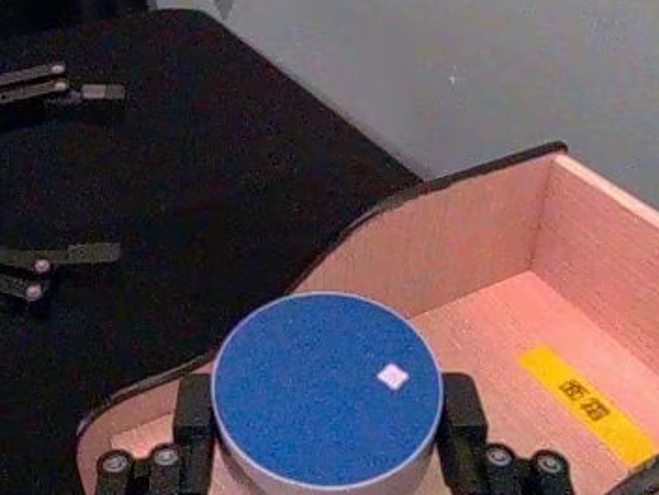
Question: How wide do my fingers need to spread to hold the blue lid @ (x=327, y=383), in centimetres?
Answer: 4.6 cm

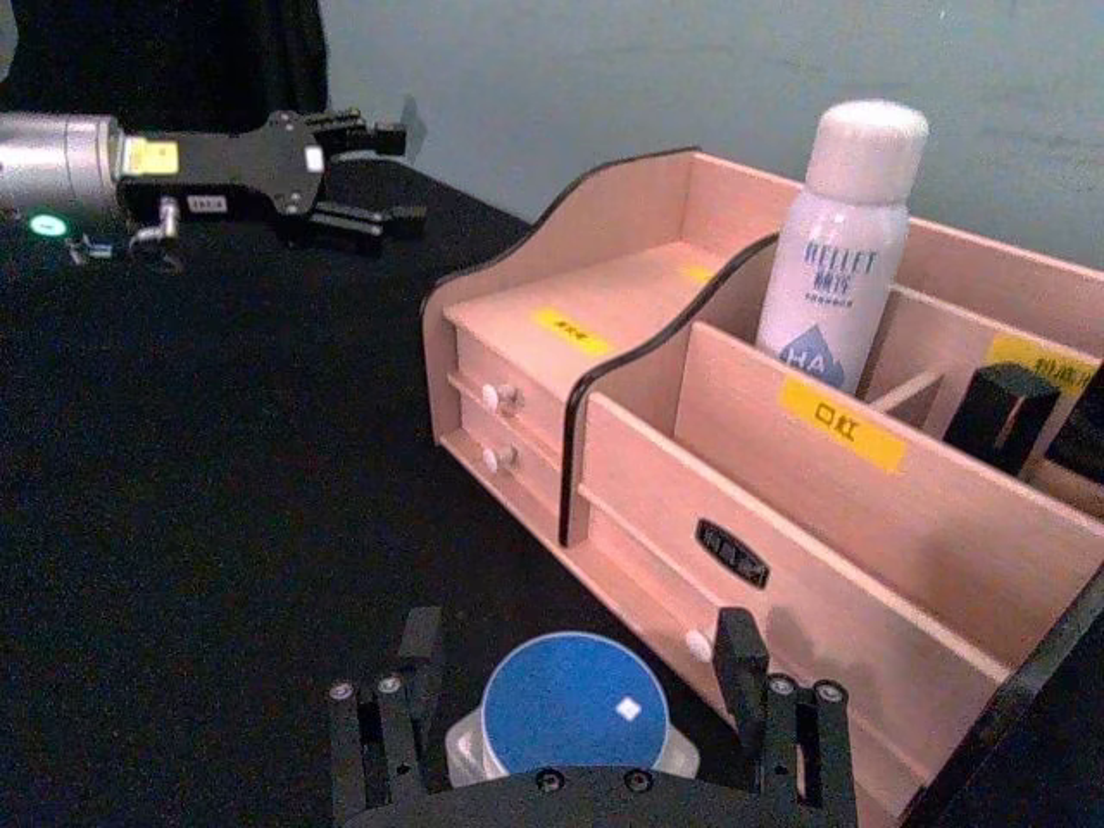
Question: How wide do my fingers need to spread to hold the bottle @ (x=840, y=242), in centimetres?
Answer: 4.1 cm

